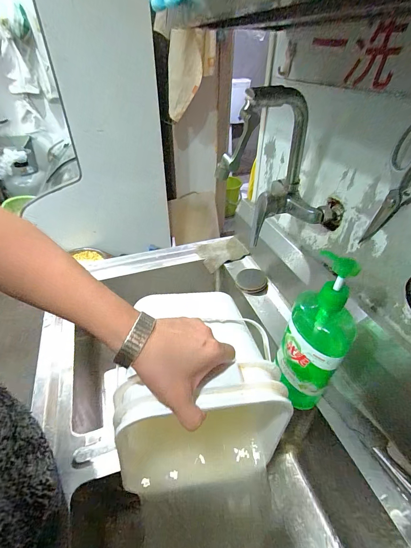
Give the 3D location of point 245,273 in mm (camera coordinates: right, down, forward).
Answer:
(111, -1, 776)

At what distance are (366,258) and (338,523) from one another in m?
0.502

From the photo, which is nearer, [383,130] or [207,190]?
[383,130]

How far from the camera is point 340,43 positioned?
46.9cm

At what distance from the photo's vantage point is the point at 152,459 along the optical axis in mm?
396

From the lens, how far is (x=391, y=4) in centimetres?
37.0

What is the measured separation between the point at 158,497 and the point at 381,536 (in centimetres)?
41.7

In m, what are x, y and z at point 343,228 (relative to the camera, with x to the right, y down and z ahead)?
(0.258, -0.086, 0.525)

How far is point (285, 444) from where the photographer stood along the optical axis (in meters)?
0.641

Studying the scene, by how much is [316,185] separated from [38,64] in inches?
93.81

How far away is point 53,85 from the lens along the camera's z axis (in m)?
2.087

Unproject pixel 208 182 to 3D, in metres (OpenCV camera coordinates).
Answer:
(0.020, -0.587, 1.796)

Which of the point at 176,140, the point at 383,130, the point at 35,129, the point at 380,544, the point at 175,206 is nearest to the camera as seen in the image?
the point at 383,130

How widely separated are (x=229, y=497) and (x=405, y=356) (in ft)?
1.119

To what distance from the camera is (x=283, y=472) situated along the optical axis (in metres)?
0.598

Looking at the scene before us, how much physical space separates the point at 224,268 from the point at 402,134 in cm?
52.2

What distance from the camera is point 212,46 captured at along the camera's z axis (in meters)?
1.124

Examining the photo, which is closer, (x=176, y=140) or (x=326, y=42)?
(x=326, y=42)

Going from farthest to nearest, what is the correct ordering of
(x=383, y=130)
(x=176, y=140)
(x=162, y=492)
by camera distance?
(x=176, y=140) > (x=383, y=130) > (x=162, y=492)

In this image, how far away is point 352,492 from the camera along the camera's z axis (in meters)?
0.543

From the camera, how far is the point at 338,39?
1.528ft

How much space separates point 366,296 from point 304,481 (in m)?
0.408

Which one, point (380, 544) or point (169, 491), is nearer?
point (169, 491)
